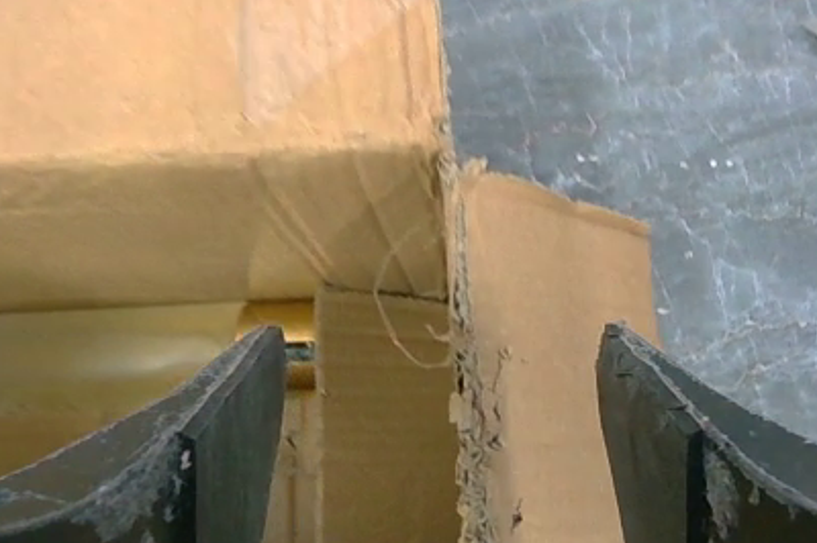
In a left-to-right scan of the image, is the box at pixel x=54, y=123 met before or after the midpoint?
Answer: before
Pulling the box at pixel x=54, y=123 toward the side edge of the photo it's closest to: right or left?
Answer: left
